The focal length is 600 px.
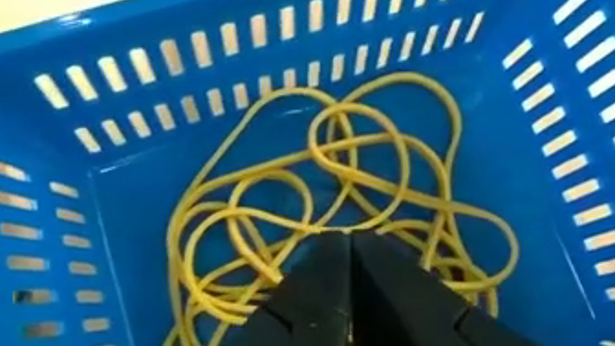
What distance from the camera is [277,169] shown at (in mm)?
164

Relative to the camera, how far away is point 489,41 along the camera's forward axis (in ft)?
0.571

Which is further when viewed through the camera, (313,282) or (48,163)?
(48,163)

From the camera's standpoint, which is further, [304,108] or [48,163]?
[304,108]

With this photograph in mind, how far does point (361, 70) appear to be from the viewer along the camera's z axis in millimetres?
170

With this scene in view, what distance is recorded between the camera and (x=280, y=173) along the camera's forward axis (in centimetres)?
16.2

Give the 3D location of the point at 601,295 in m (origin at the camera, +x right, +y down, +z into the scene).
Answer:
(0.079, 0.033, 0.161)

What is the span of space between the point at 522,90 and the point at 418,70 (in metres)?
0.030

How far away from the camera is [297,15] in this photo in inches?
5.40

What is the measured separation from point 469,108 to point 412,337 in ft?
0.395

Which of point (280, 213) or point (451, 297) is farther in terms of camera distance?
point (280, 213)

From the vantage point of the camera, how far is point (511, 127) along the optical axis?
0.174 meters

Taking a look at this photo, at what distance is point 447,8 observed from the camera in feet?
0.510

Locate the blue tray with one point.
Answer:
[581, 55]

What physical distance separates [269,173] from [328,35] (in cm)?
4.0

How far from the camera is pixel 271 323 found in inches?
2.80

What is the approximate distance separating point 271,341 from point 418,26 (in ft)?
0.373

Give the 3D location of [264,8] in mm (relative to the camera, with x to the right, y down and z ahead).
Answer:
(-9, -36, 131)
